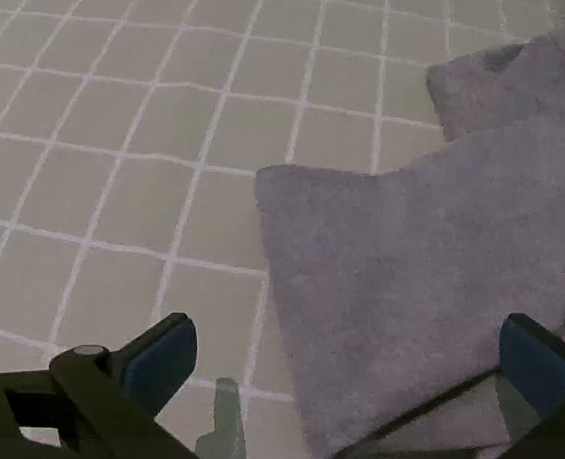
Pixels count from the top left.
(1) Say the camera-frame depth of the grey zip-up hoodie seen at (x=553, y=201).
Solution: Approximately 9.0 inches
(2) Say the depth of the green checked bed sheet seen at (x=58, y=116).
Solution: Approximately 10.1 inches
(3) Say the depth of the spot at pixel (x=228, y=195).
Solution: Approximately 9.3 inches
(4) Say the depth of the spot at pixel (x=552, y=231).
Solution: Approximately 8.6 inches
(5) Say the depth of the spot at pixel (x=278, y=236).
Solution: Approximately 8.9 inches
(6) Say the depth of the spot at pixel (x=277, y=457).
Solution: Approximately 7.0 inches
